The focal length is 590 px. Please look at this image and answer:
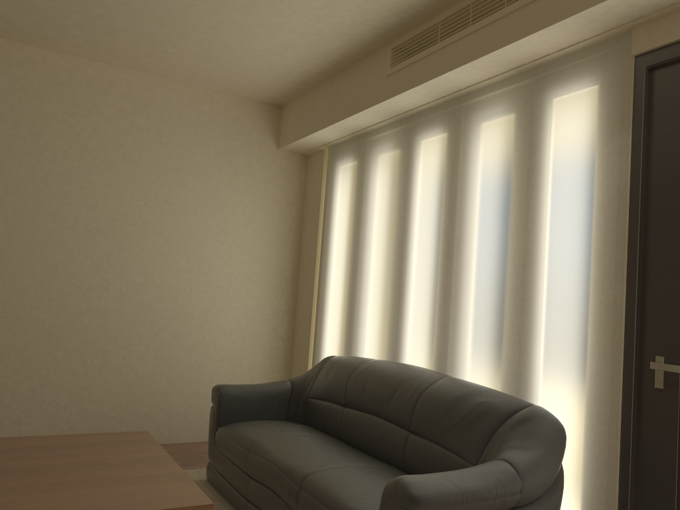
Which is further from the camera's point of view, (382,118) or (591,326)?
(382,118)

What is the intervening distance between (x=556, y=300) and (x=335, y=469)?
1.34 meters

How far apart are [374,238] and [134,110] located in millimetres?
2229

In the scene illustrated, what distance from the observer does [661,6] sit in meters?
2.46

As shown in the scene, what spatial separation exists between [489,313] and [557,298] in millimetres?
466

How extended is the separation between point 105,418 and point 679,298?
13.3ft

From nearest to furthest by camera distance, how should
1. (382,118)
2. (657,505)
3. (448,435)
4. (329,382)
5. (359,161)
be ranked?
(657,505) < (448,435) < (329,382) < (382,118) < (359,161)

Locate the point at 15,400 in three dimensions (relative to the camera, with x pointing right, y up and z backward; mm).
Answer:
(-2366, -1058, -4295)

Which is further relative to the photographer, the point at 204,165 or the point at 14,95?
the point at 204,165

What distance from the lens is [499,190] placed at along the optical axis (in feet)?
10.7

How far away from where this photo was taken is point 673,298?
241 centimetres

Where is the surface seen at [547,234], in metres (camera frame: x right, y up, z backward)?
(1.04, 0.10, -2.95)

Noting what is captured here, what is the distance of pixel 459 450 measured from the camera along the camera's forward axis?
272 centimetres

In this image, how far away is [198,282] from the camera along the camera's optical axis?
16.4 feet

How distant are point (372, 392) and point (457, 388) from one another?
620mm

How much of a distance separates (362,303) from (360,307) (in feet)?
0.12

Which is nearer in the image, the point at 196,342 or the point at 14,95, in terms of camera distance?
the point at 14,95

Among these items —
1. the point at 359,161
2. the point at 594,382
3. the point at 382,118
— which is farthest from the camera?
the point at 359,161

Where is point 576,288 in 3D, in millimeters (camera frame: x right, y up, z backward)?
(1114, -158, -2770)

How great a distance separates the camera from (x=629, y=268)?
2565 mm

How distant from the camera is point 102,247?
15.2 feet

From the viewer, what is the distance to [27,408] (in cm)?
433

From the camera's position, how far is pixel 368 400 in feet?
11.3
